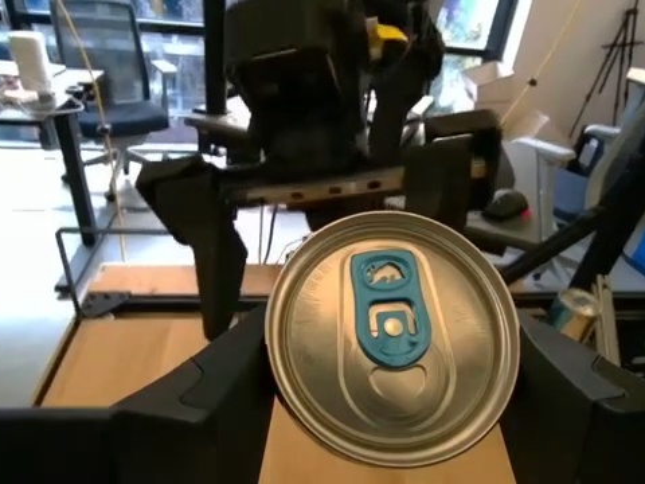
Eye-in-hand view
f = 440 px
In the real scene, the spot at (290, 448) and the spot at (602, 163) are separated by 72in, point to point.
Comparing the spot at (602, 163) with the spot at (452, 120), the object at greater depth is the spot at (602, 163).
From where the picture was taken, the spot at (487, 164) is about 8in away.
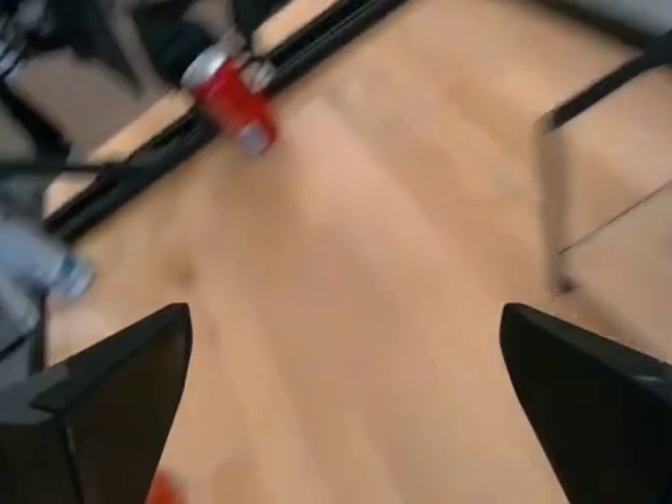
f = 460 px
In the real scene, the spot at (62, 209) and the spot at (77, 77) are separated by 50in, point to point.
Comparing the spot at (506, 394) with the spot at (77, 77), the object at greater depth is the spot at (77, 77).
From where the picture was taken, the spot at (468, 282) is about 15in away.
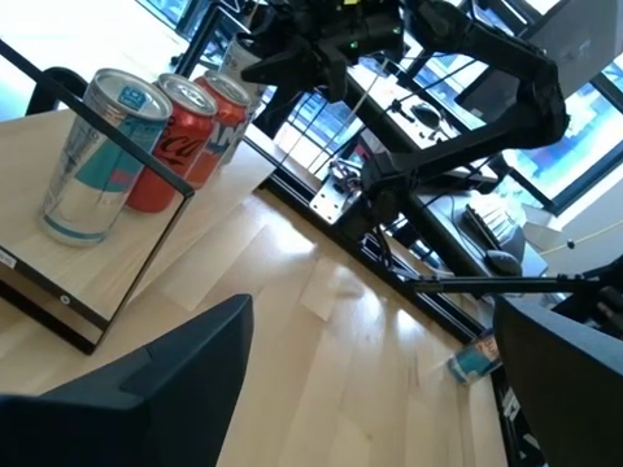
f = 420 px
In the real scene, the spot at (214, 367) and the spot at (456, 147) are separated by 25in, point to point.
Comparing the spot at (292, 340) with the spot at (16, 103), the object at greater depth is the spot at (16, 103).
From where the picture was taken, the spot at (509, 249) is about 41in away.
